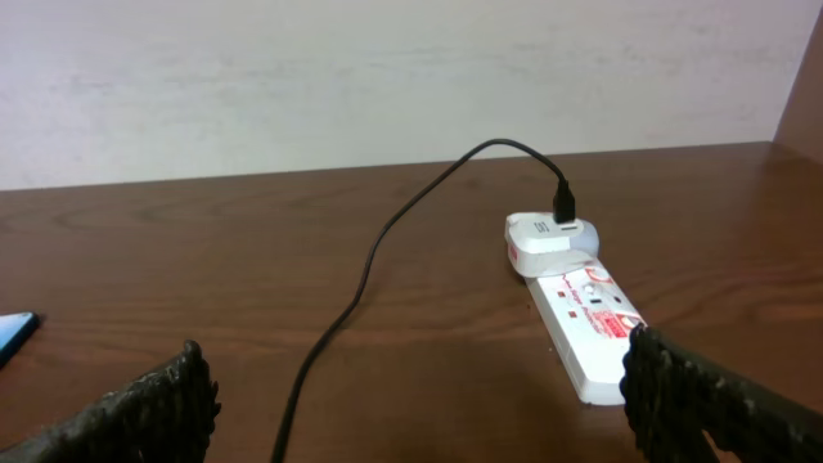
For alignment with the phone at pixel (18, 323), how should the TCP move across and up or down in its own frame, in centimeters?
33 centimeters to the left / 15 centimeters down
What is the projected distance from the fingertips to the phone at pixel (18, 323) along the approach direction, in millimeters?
about 213 millimeters
